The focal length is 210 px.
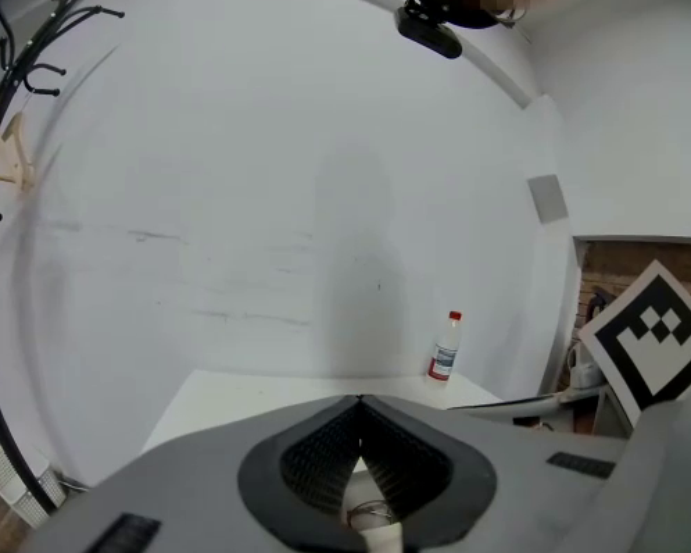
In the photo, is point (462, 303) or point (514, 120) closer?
point (462, 303)

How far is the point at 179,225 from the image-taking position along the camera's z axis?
0.41 metres

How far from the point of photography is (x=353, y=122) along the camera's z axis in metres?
0.51

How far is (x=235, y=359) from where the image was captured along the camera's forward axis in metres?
0.46

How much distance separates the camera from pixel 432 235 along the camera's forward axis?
1.978ft

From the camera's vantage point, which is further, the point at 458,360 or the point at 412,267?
the point at 458,360

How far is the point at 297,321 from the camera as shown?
0.50m

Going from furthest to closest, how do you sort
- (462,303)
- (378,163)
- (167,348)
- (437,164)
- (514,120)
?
1. (514,120)
2. (462,303)
3. (437,164)
4. (378,163)
5. (167,348)

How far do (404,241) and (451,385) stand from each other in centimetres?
48.0

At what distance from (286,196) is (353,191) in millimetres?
169

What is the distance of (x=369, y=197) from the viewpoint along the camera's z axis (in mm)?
537

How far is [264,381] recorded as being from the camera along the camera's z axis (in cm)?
45.0

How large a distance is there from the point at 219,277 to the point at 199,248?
0.270 feet

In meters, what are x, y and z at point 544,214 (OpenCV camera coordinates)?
(0.980, -0.322, 0.769)

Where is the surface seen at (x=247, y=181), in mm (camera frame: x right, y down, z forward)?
(-229, -223, 448)

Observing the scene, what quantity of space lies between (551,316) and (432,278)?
2.316 feet

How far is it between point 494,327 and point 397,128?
0.82 m

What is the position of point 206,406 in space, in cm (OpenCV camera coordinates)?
(-26.6, 23.9, 31.5)

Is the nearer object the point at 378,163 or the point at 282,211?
the point at 282,211

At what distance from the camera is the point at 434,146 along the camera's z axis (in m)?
0.59

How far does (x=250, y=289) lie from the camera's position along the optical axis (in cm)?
46.4

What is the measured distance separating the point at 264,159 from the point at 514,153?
3.471ft

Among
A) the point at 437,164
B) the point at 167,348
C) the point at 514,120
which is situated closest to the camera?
the point at 167,348
